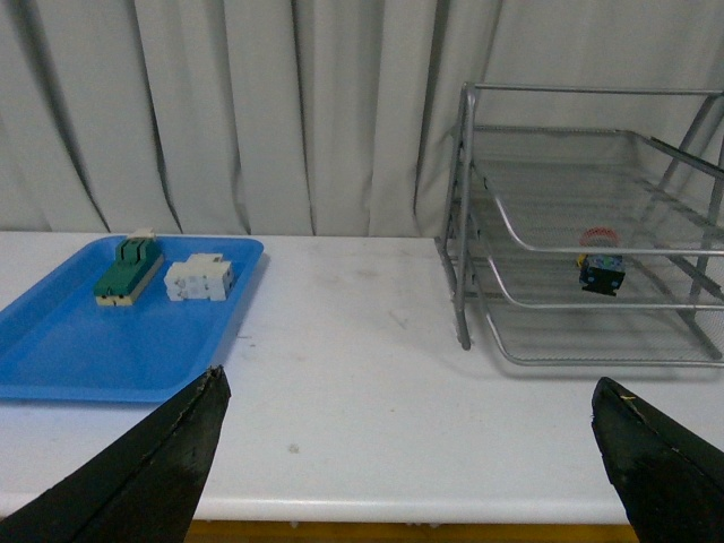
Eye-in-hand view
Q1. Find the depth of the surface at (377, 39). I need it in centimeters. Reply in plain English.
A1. It's about 57.3 cm away.

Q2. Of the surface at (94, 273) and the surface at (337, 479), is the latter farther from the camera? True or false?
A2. False.

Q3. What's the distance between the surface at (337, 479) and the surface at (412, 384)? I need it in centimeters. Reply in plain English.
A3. Roughly 13.0 cm in a straight line.

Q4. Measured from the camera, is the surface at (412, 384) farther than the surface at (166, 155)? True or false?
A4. False.

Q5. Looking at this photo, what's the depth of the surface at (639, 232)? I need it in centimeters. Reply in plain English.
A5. The camera is 61.0 cm from the surface at (639, 232).

